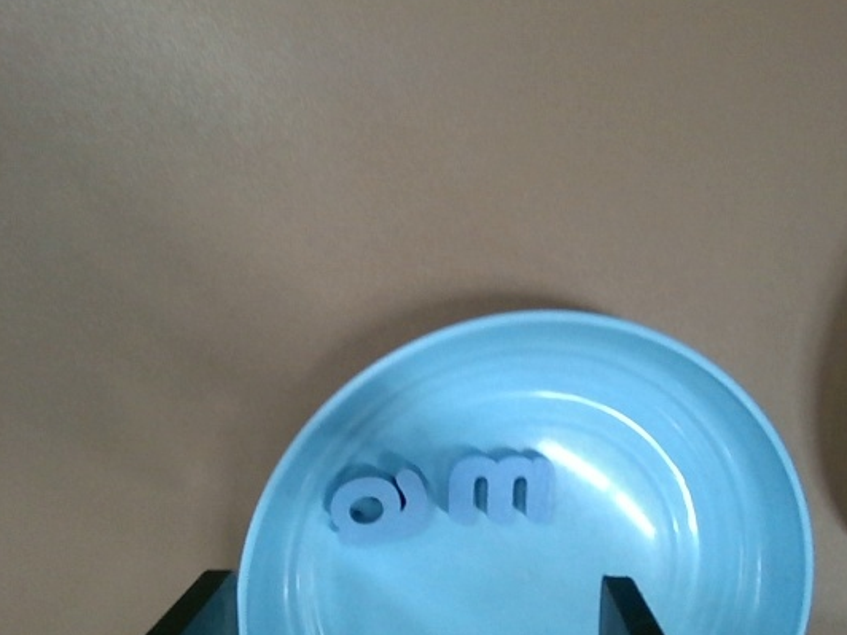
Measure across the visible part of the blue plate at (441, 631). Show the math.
True size ≈ 18.8 cm
Edge pixels: (250, 529), (809, 529)
Apparent size = 809 − 250 = 559 px
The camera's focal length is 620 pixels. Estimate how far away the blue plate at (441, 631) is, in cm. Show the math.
Depth = focal length × true size / apparent size = 620 × 18.8 / 559 = 20.9 cm
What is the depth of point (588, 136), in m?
0.21
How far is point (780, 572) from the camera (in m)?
0.22
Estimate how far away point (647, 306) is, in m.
0.22
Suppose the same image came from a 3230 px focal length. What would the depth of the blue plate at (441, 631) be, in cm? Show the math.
Depth = focal length × true size / apparent size = 3230 × 18.8 / 559 = 108.6 cm
